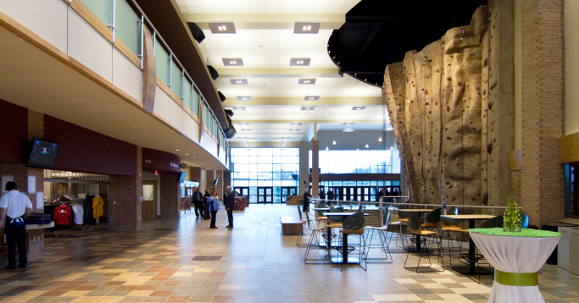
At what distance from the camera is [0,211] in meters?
7.05

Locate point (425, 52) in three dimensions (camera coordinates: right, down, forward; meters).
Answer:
(4.11, -3.00, 12.96)

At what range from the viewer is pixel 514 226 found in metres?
4.13

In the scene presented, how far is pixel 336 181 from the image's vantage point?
33.6 m

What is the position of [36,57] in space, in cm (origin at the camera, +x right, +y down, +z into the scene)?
(-263, -98, 438)

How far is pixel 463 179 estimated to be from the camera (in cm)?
1155

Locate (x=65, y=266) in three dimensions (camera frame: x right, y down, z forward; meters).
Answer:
(-3.78, 1.94, 7.18)

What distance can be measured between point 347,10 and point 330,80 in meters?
6.56

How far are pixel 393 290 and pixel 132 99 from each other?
15.1ft

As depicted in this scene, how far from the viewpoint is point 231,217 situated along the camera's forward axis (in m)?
14.4

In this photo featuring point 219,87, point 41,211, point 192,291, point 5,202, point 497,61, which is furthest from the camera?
point 219,87

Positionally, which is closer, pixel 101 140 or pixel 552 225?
pixel 552 225

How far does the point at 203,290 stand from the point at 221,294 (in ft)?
1.16

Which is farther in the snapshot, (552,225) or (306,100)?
(306,100)

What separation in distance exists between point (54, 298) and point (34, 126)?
144 inches

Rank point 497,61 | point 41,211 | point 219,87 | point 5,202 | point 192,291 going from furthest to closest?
point 219,87 > point 497,61 > point 41,211 > point 5,202 > point 192,291

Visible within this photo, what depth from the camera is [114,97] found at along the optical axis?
6.22 m

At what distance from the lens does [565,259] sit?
7.01 metres

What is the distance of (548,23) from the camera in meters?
8.46

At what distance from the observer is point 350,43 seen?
14.9m

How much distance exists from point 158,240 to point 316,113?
52.2ft

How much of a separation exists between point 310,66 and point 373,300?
12.3 meters

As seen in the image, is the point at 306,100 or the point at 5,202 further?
the point at 306,100
